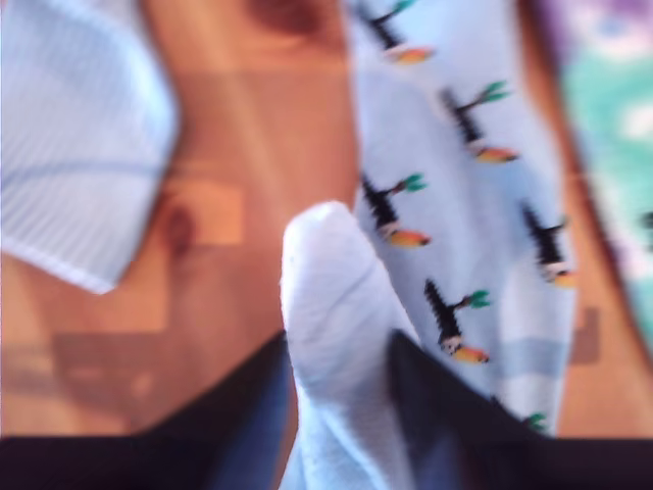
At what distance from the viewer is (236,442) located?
0.269 feet

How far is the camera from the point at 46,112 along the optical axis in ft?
0.465

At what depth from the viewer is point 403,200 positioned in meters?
0.144

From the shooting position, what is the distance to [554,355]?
5.66 inches

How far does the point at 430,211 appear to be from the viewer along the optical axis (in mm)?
143

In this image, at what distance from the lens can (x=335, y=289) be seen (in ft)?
0.400

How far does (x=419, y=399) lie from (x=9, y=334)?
0.442 ft

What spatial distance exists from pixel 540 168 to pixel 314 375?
0.313ft

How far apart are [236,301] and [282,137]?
0.056m

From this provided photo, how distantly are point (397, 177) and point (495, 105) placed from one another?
3.8cm

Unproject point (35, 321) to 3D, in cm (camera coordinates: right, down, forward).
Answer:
(-9.7, 2.4, 15.1)

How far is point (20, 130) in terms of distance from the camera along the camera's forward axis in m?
0.140

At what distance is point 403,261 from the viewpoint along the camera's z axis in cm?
14.3

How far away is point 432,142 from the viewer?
0.144 meters

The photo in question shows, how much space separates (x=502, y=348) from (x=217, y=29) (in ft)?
0.446

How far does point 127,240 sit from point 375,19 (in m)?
0.103

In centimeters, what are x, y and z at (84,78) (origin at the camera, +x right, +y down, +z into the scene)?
(-7.7, -5.2, 14.4)

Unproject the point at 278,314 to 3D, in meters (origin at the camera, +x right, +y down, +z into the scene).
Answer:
(-0.018, 0.022, 0.150)
